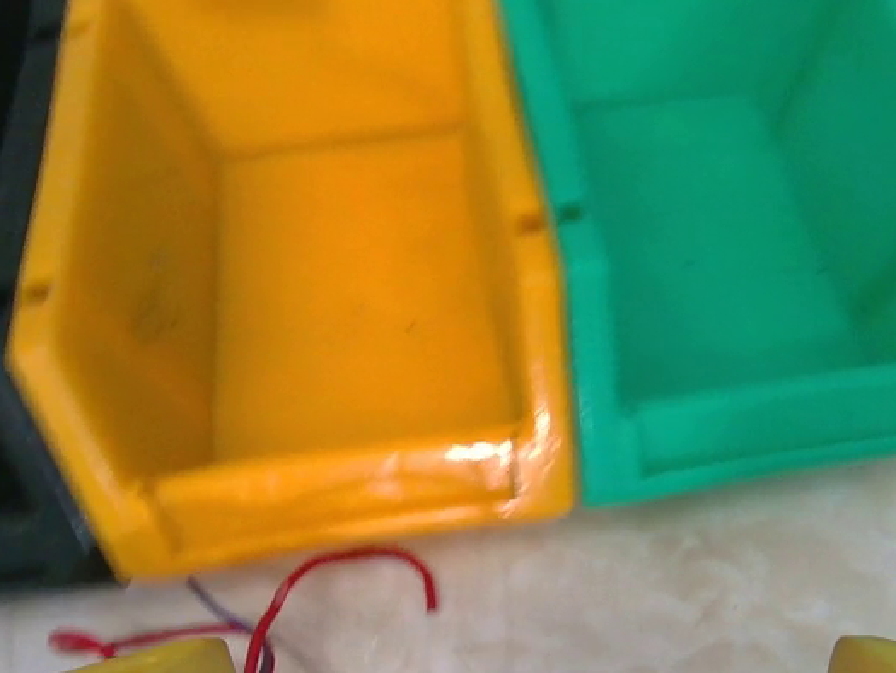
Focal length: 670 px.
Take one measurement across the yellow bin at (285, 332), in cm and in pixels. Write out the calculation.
Actual size ≈ 12.2 cm
Edges: (20, 294), (554, 257)
Size in pixels = √((554 − 20)² + (294 − 257)²) = 535 px
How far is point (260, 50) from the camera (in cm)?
23.1
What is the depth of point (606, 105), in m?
0.275
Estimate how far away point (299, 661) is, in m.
0.193
